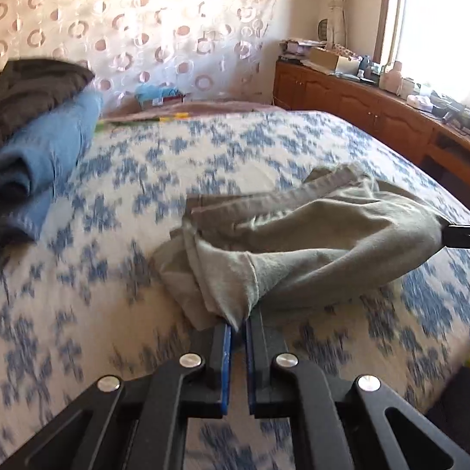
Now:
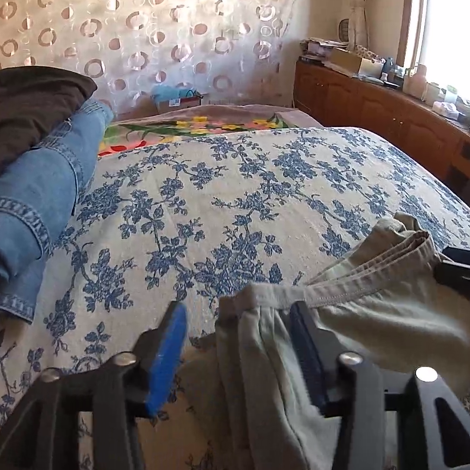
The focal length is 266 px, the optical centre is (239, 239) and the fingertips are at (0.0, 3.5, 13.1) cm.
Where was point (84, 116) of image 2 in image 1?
[86, 96]
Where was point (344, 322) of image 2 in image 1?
[283, 227]
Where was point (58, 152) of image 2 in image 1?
[69, 116]
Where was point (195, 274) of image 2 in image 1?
[171, 204]
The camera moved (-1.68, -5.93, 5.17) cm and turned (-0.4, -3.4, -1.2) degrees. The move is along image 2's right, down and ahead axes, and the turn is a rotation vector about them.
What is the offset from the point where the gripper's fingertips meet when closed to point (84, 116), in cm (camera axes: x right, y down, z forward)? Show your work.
Match in image 1: (86, 96)
Lens distortion: too large to triangulate
Estimated depth ≈ 21.1 cm
Right of the camera ≈ -15.5 cm
Down from the camera ≈ -12.2 cm
From the fingertips = (right, down, depth) − fingertips = (-15.5, -12.2, 21.1) − (0.0, 3.5, 13.1) = (-15.5, -15.7, 8.0) cm
Between the fingers? no
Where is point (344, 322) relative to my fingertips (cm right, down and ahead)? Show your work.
Match in image 1: (283, 227)
Lens distortion: too large to triangulate
Estimated depth ≈ 14.6 cm
Right of the camera ≈ 6.3 cm
Down from the camera ≈ 5.1 cm
From the fingertips = (right, down, depth) − fingertips = (6.3, 5.1, 14.6) − (0.0, 3.5, 13.1) = (6.3, 1.6, 1.5) cm
Between the fingers? no
